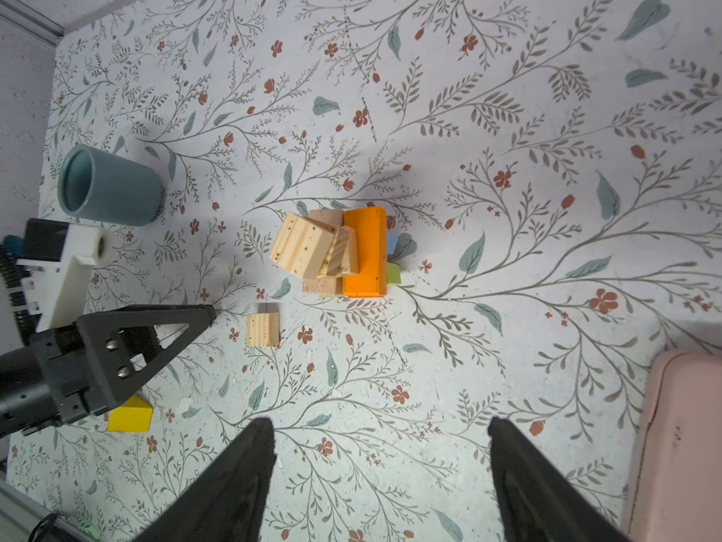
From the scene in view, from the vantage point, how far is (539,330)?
8.27 inches

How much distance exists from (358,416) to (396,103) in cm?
26.4

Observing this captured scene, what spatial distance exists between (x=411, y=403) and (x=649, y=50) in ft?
0.962

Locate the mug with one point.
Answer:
[109,184]

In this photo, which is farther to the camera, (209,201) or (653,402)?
(209,201)

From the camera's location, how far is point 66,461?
1.533 feet

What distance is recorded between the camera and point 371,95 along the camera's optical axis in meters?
0.281

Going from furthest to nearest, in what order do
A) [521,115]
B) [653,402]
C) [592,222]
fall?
[521,115]
[592,222]
[653,402]

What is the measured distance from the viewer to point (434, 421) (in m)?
0.240

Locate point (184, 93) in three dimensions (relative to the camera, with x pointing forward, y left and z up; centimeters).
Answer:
(40.4, 22.6, 21.5)

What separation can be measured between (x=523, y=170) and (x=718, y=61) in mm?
125

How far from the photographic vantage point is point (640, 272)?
18.5cm

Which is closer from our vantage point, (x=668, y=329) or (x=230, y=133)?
(x=668, y=329)

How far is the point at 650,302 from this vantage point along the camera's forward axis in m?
0.182

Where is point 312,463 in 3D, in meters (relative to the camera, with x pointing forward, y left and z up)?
(0.287, 0.043, -0.167)

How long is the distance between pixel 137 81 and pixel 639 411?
65.7cm

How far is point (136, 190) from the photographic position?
37.6 centimetres

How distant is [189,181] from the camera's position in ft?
1.274
